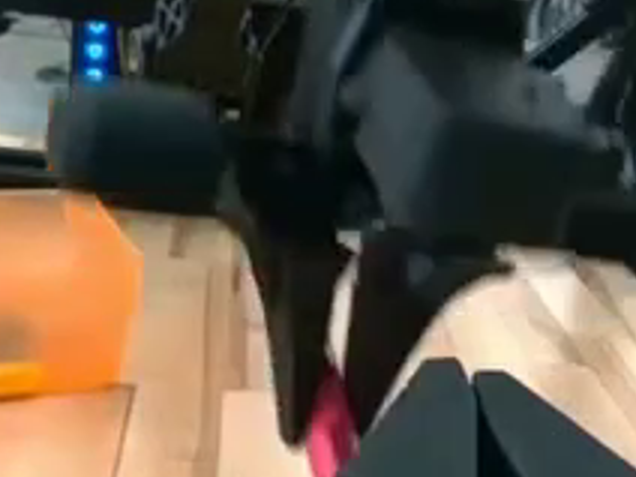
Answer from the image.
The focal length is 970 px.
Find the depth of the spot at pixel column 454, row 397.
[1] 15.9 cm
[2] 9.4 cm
[2]
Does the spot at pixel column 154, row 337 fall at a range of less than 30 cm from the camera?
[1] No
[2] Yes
[1]
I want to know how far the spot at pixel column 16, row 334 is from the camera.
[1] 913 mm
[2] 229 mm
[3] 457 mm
[3]
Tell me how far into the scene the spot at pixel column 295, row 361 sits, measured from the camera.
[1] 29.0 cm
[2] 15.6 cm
[1]
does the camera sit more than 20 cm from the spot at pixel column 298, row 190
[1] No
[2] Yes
[2]
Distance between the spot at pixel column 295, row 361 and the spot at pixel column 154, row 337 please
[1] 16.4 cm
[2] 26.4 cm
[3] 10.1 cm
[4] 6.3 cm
[2]
